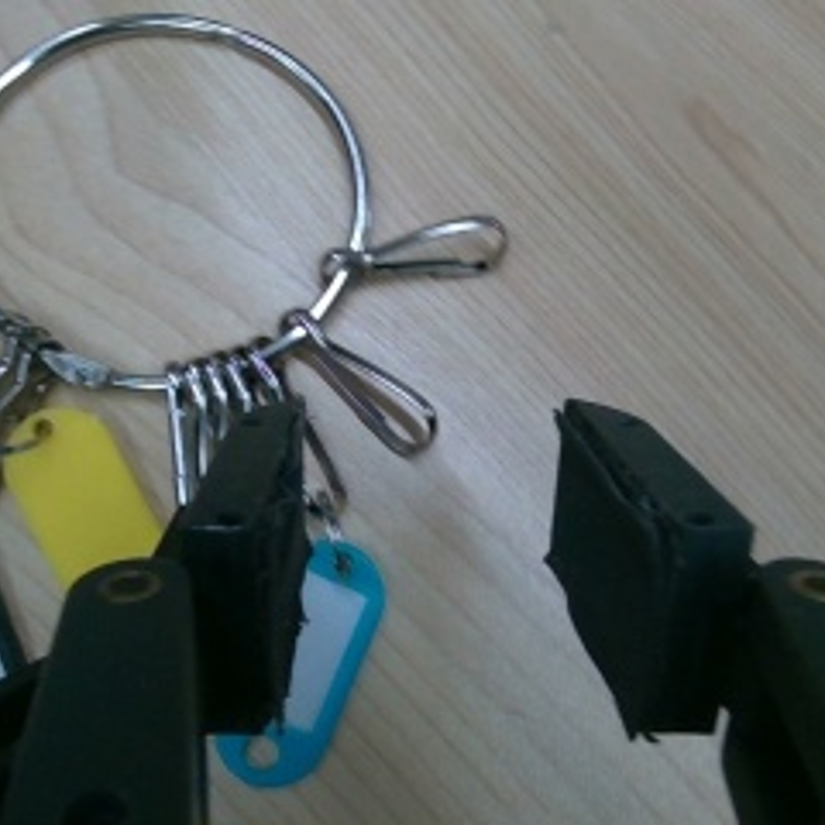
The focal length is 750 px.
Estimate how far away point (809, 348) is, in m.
0.163
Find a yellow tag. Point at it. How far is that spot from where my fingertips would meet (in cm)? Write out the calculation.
Where the fingertips would meet: pixel (429, 455), depth ≈ 11.2 cm
Yellow tag: pixel (94, 527), depth ≈ 14.2 cm
Forward = object depth − fingertip depth = 14.2 − 11.2 = 3.0 cm
Right of the fingertips ≈ -6.1 cm
Down from the fingertips ≈ 1.5 cm
Distance = √(forward² + right² + down²) = √(3.0² + (-6.1)² + 1.5²) = 7.0 cm
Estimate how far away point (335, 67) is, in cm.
16.7
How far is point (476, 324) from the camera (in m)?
0.159
